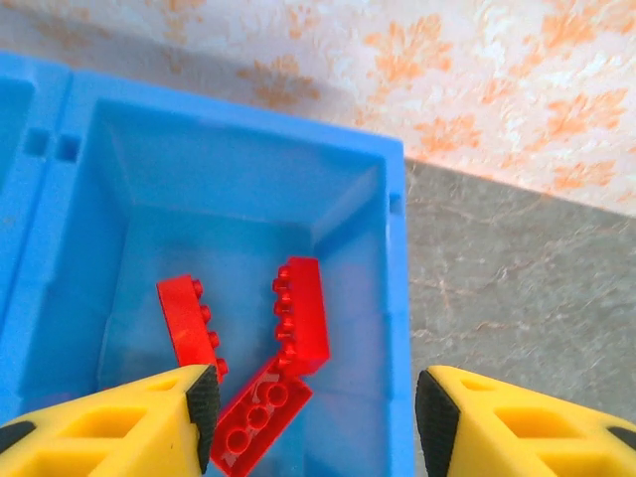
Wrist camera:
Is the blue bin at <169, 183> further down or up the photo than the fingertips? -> Up.
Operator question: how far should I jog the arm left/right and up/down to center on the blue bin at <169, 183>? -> Left: 8.7 cm, up: 0.3 cm.
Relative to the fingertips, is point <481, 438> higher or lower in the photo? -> Lower.
